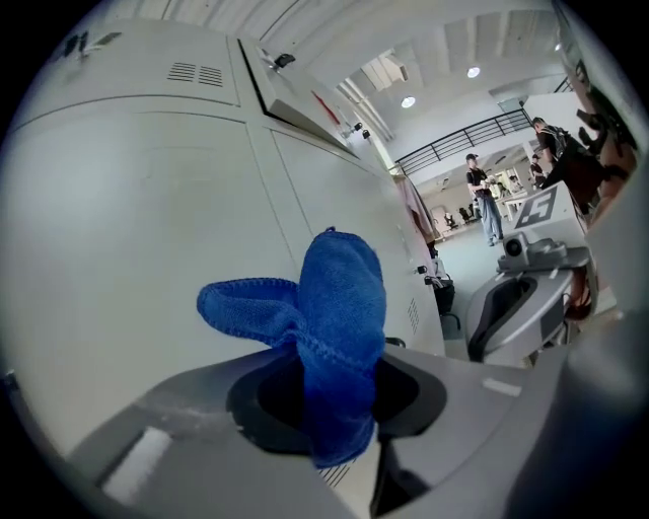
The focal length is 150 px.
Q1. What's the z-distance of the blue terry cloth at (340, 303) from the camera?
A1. 79 mm from the camera.

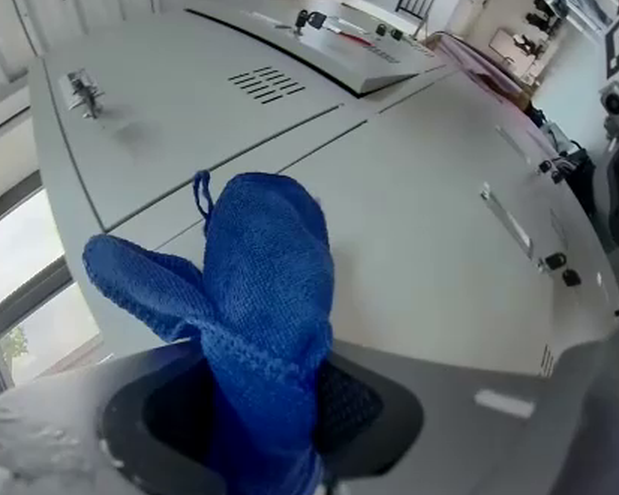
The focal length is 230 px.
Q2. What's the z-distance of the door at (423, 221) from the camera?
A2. 194 mm from the camera.

